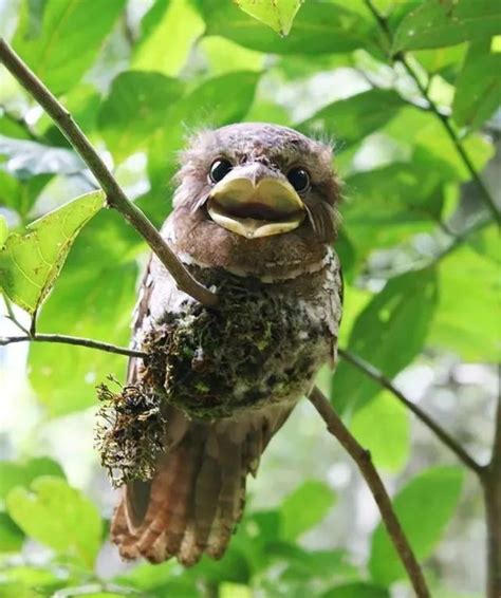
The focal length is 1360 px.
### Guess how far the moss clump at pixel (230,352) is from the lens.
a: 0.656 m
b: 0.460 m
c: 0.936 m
a

